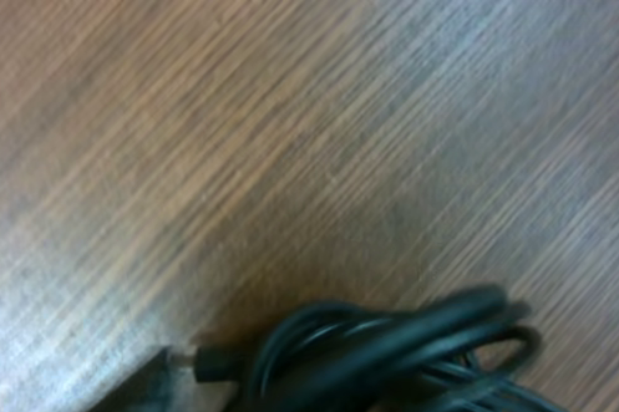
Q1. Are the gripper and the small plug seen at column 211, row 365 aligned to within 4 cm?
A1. yes

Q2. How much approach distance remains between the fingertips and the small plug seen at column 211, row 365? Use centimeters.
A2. about 1.5 cm

